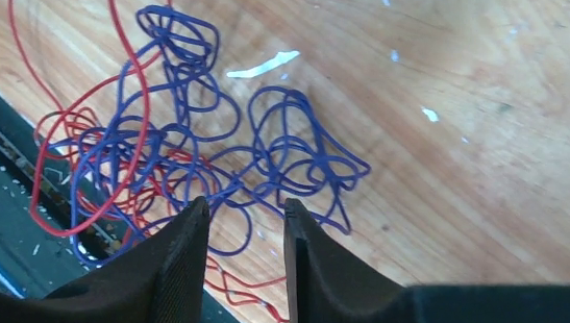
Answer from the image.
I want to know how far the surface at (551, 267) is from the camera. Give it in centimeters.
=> 17.4
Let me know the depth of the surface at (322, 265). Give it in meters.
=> 0.089
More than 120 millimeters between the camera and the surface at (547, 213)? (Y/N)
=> Y.
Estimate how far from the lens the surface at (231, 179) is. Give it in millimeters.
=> 210
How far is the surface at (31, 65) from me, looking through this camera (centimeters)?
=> 23.4
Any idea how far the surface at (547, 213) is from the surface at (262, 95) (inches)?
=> 4.7
